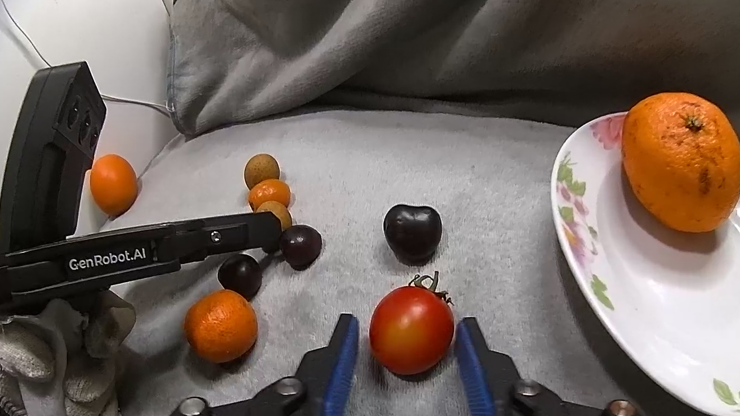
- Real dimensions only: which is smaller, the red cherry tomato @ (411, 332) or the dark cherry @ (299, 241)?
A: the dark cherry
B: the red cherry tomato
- A
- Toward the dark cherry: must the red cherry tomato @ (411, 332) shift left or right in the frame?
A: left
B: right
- A
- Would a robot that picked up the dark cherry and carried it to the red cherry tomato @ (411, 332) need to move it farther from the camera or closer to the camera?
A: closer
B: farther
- A
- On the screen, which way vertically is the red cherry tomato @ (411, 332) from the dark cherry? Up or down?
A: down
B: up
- A
